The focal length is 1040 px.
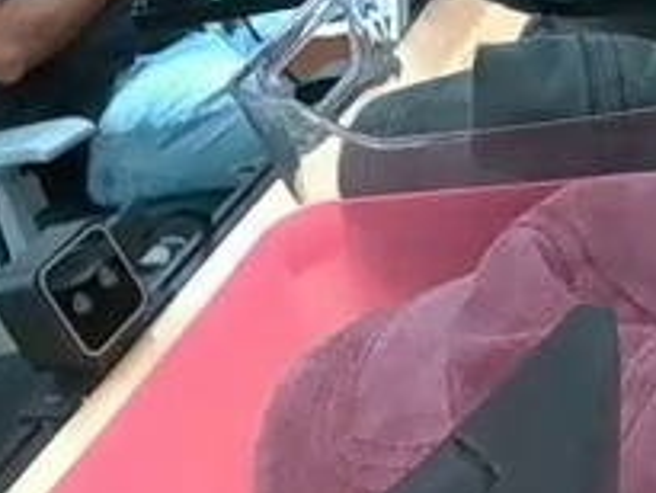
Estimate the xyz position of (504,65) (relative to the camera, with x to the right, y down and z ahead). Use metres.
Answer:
(0.057, -0.058, 0.330)

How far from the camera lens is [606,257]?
0.239m

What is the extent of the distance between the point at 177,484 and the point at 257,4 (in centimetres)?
61.8

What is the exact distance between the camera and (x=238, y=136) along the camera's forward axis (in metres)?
1.650

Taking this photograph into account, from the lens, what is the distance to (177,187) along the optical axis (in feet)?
5.644

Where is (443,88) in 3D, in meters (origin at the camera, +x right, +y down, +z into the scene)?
(0.041, -0.056, 0.363)

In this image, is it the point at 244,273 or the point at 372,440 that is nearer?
the point at 372,440

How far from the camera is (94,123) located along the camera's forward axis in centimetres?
166.7

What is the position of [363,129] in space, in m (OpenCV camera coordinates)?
(0.013, -0.040, 0.362)

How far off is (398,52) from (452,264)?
372 mm

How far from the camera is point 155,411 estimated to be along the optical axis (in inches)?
12.32

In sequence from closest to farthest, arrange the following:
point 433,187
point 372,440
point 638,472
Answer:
point 638,472, point 372,440, point 433,187

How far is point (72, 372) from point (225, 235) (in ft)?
0.382

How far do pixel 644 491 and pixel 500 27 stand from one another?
20.23 inches

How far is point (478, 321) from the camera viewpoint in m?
0.246

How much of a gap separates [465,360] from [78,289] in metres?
0.247

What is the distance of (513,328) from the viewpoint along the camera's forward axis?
0.238m

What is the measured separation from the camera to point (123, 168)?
170.9 centimetres

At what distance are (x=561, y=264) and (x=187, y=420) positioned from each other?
5.15 inches

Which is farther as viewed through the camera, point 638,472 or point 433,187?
point 433,187

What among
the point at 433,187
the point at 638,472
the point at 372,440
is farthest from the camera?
the point at 433,187

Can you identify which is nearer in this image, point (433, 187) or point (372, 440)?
point (372, 440)

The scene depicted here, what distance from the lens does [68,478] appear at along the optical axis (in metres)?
0.287
